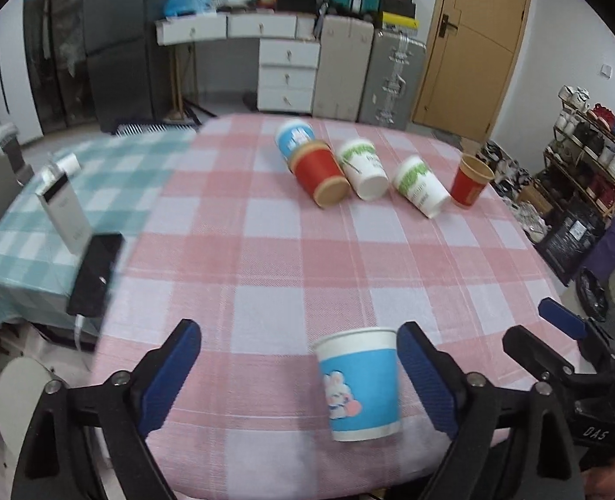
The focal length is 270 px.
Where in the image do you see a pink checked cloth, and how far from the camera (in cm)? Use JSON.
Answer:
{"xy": [262, 245], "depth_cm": 32.7}

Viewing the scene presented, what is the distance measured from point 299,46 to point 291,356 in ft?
5.321

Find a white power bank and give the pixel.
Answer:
(63,213)

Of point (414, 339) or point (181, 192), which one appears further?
point (181, 192)

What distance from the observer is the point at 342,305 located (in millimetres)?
286

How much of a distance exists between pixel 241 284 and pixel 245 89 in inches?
81.50

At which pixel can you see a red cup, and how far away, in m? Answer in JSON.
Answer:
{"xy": [323, 176], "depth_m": 0.357}

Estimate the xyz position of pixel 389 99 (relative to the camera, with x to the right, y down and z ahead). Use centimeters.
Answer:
(53.2, -95.7, 146.7)

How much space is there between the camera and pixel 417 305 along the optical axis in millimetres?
297

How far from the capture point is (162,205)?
354 millimetres

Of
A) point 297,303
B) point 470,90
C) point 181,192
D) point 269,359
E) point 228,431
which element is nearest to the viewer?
point 228,431

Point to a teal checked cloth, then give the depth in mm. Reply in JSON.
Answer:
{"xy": [87, 184], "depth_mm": 503}

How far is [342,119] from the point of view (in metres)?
1.619

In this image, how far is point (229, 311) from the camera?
0.864 feet

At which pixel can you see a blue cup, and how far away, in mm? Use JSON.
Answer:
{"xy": [294, 136], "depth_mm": 414}

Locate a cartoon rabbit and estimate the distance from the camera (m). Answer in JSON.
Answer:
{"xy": [338, 396], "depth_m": 0.175}

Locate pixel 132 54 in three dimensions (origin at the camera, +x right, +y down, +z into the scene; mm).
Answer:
(-1089, -1236, 1074)

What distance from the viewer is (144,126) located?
141.5 centimetres

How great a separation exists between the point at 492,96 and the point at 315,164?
268.2 cm

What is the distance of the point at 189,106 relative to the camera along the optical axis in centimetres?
172.0

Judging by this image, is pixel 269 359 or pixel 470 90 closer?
pixel 269 359

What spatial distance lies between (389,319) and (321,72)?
5.179 feet

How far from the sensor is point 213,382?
0.696 ft
